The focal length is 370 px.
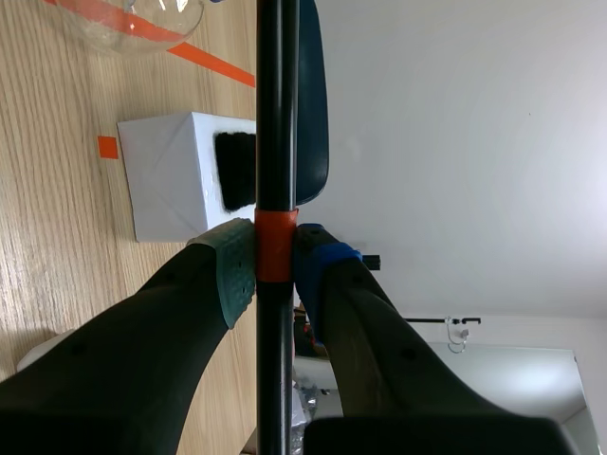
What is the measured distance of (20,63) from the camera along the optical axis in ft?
0.824

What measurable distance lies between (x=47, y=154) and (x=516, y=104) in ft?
4.782

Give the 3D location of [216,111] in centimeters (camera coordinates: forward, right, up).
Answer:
(49.1, -12.3, 15.2)

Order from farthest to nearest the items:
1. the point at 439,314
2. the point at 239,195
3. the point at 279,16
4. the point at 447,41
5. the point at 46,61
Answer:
1. the point at 439,314
2. the point at 447,41
3. the point at 239,195
4. the point at 46,61
5. the point at 279,16

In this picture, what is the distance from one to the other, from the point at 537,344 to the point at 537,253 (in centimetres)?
75.1

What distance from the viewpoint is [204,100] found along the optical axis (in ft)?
1.524

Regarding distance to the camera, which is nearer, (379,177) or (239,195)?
(239,195)

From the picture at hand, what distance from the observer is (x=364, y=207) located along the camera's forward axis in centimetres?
178.5

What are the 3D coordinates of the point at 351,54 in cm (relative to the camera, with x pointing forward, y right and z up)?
(128.2, 14.5, 59.4)

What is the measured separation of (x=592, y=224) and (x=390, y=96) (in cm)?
114.0

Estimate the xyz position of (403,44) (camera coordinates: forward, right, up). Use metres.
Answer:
(1.229, 0.313, 0.606)

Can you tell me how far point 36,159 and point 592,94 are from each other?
1.593 metres

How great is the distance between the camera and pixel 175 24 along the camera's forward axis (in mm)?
301

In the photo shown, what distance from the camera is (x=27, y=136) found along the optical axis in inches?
10.00

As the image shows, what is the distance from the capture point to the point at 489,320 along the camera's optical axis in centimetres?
234.4

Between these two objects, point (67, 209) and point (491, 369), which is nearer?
point (67, 209)

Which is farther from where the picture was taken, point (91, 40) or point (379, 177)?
point (379, 177)

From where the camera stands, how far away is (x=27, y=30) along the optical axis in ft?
0.840

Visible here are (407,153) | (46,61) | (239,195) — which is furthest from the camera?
(407,153)

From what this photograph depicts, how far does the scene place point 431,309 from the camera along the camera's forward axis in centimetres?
230.1

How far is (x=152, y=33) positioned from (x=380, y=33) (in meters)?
1.104

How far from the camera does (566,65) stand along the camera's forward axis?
1209 mm

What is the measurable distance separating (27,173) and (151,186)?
3.70 inches
